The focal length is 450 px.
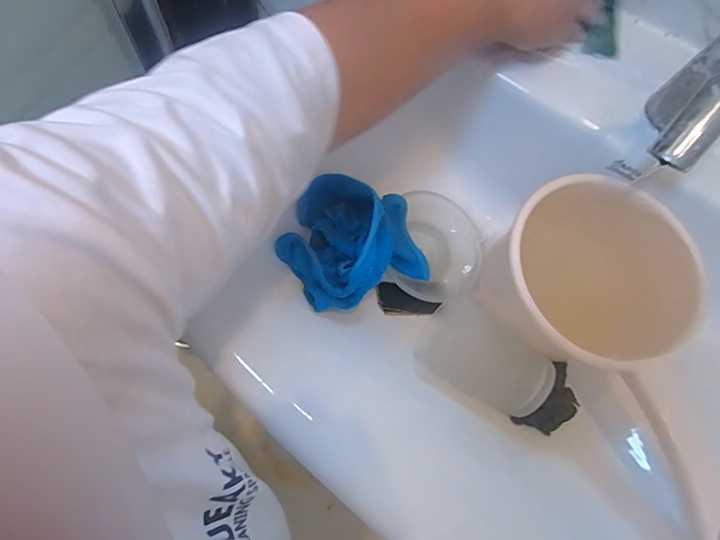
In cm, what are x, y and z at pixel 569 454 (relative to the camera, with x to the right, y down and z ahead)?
(16.4, 14.7, 37.4)

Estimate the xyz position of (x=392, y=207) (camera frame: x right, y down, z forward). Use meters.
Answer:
(0.027, -0.057, 0.408)

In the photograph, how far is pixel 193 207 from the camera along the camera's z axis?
0.171 meters

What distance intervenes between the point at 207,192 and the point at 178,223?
2.2cm

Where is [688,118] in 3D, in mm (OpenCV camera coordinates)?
(203, -95, 302)

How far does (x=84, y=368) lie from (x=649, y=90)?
1.459 feet

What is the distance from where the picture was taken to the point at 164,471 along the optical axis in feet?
0.544

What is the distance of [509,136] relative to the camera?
414 mm

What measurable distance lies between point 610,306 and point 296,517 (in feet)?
1.052

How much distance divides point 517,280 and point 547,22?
0.642 feet

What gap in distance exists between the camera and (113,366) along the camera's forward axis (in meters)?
0.136

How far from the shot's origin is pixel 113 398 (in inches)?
5.43

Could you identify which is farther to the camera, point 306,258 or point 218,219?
point 306,258

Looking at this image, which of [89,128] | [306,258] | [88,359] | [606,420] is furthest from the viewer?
[606,420]

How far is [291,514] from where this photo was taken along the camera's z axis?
386 millimetres

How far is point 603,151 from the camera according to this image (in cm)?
38.5

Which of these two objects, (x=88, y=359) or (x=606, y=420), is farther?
(x=606, y=420)

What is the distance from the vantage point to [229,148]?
191mm

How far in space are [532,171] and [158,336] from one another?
36.2 cm

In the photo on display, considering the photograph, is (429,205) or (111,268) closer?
(111,268)

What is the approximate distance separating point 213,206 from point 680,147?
0.957 feet

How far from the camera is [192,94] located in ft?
0.633

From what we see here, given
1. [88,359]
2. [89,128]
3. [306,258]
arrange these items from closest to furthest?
1. [88,359]
2. [89,128]
3. [306,258]
